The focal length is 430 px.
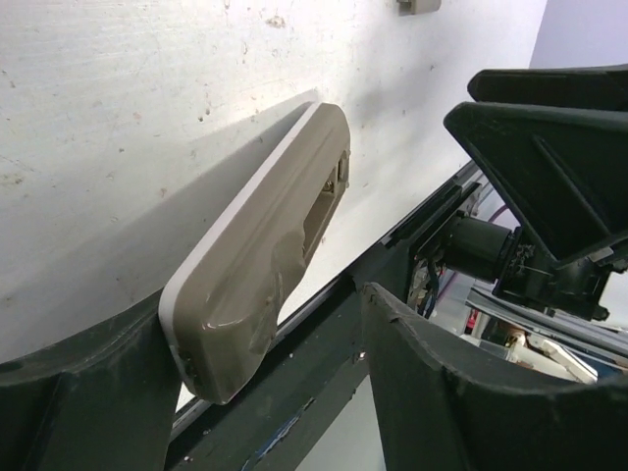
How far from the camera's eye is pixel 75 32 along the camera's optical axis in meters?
0.105

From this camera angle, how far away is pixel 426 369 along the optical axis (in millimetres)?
79

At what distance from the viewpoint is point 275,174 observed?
0.146 meters

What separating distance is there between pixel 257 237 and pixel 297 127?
0.064m

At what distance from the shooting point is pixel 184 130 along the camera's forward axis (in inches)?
5.66

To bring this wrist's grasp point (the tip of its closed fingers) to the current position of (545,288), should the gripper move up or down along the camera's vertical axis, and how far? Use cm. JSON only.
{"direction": "down", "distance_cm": 3.0}

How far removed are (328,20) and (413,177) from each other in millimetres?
179

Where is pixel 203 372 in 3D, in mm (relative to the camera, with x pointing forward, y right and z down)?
(116, -31, 38)

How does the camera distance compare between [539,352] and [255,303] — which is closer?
[255,303]

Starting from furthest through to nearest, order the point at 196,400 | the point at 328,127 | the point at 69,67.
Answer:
1. the point at 196,400
2. the point at 328,127
3. the point at 69,67

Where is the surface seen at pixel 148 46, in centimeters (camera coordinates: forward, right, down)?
(12.3, -4.9, -5.6)

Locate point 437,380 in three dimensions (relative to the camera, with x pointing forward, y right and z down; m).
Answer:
(0.073, 0.021, 0.025)

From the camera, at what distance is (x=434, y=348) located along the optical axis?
87 millimetres

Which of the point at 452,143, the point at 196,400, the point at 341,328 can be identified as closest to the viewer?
the point at 196,400

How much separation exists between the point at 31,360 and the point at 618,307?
0.443 metres

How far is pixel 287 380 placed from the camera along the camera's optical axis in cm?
27.9

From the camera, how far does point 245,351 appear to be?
12.6 cm

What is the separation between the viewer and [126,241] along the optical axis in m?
0.138

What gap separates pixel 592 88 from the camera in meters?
0.219

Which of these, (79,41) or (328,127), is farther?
(328,127)

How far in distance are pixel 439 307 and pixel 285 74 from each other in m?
0.499

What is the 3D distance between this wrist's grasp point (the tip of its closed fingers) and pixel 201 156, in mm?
56

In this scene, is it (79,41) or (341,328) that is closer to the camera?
(79,41)

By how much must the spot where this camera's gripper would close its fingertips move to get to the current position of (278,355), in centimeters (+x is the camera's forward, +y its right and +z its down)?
(11.8, -1.0, 5.7)

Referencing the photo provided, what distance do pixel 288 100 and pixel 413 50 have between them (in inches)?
4.94

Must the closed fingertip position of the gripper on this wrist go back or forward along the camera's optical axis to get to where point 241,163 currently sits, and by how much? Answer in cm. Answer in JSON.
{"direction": "forward", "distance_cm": 2.4}

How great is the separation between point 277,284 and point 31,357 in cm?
7.4
